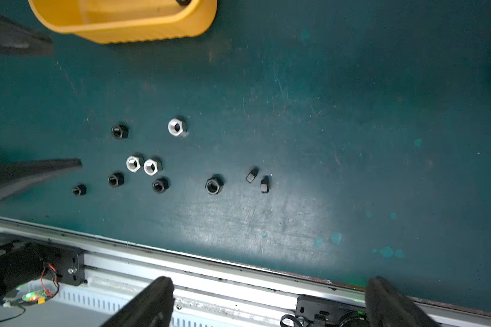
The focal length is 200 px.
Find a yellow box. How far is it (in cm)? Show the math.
Pixel: (179, 21)
Edge pixels: (40, 21), (212, 21)
Apparent size = 212 - 40 = 172 px
Physical size ≈ 21.8 cm
Depth = focal length × physical size / apparent size = 200 × 21.8 / 172 = 25.3 cm
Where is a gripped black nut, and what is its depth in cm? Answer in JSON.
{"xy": [79, 189], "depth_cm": 35.5}
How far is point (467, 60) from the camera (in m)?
0.255
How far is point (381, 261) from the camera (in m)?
0.302
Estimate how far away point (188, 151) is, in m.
0.326
